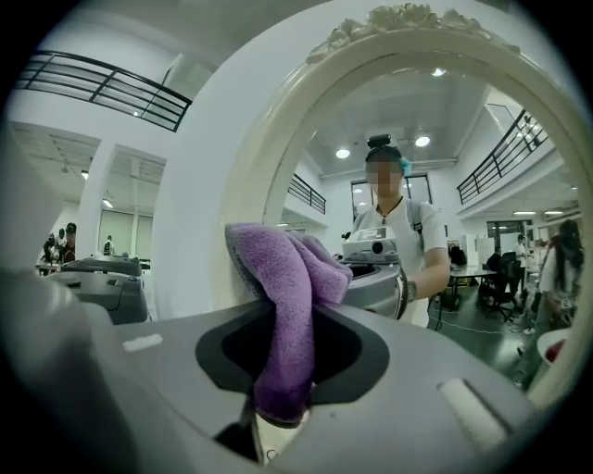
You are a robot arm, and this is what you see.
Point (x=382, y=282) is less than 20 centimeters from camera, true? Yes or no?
yes
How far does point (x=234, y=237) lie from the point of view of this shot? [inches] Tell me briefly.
Measured from the camera, point (x=234, y=237) is 4 inches away.
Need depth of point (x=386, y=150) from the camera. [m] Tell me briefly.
The range from the camera to point (x=386, y=150) is 0.46 meters.
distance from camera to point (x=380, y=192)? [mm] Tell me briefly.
From the lens, point (x=380, y=192) is about 526 millimeters away.
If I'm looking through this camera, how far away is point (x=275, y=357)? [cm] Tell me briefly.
Point (x=275, y=357) lies at roughly 8 centimeters from the camera.
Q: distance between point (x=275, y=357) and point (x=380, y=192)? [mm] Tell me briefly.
From point (x=275, y=357) to point (x=380, y=192) it is 631 millimeters.
